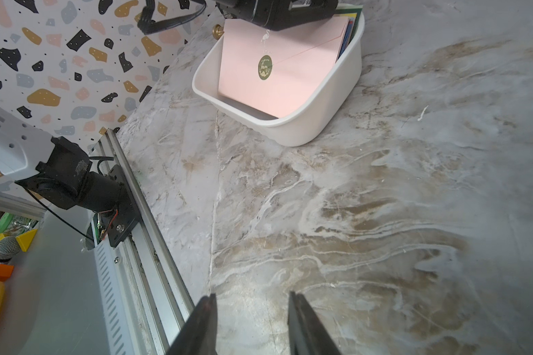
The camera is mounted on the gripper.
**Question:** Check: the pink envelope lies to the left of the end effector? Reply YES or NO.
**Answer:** NO

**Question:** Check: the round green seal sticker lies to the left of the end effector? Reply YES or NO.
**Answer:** NO

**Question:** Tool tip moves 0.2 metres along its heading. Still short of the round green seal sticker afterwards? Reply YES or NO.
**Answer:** YES

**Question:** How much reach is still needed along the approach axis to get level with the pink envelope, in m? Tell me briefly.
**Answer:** Estimated 0.259 metres.

